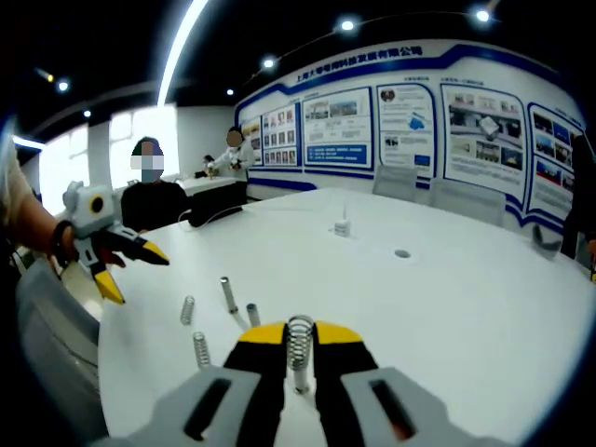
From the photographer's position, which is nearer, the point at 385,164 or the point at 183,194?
the point at 183,194

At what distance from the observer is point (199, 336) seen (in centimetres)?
19.8

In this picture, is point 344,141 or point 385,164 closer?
point 385,164

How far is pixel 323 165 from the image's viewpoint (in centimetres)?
270.1

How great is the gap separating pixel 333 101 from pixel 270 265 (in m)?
2.61

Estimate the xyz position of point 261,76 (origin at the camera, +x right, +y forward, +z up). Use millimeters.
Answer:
(-850, 3154, 3277)

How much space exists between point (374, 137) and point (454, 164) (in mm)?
976

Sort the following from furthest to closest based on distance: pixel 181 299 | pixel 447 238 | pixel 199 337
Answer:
pixel 447 238
pixel 181 299
pixel 199 337

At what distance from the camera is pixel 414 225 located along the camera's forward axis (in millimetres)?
563

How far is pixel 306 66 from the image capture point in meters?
2.27

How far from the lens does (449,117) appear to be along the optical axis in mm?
1258

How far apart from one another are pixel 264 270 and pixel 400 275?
0.26m

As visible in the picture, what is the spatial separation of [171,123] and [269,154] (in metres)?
2.59

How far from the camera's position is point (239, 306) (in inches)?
10.53

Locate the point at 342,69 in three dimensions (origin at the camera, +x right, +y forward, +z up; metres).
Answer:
(0.544, 1.898, 2.140)

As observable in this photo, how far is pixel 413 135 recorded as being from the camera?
1.63m

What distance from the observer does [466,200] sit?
67.9 centimetres

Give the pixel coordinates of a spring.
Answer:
(300,343)
